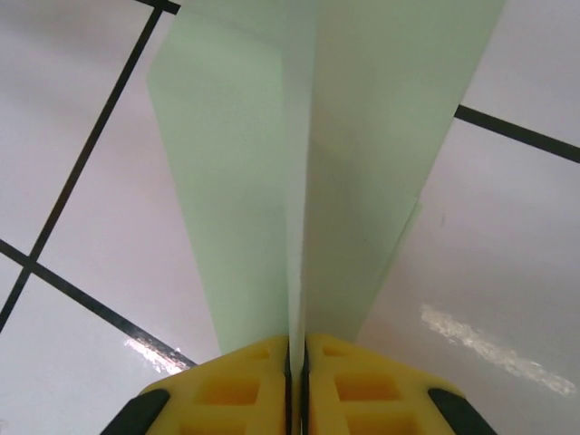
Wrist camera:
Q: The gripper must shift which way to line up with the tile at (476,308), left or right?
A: Right.
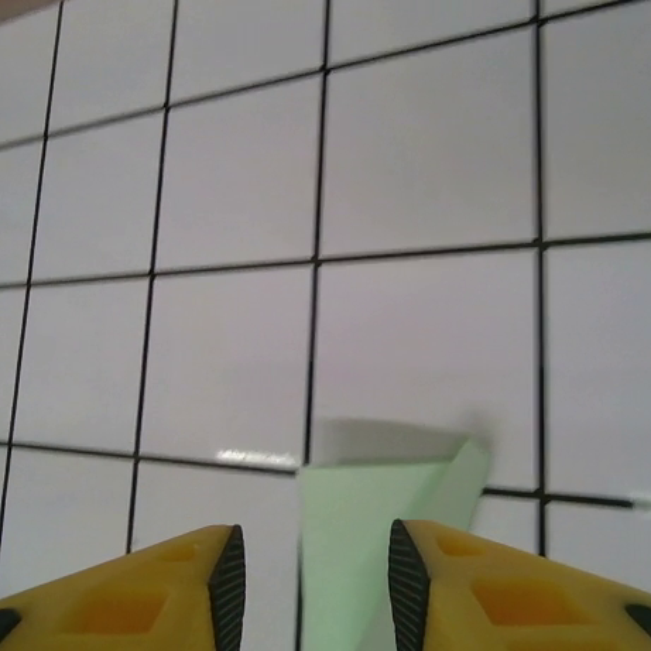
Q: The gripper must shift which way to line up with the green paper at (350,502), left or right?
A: Right.
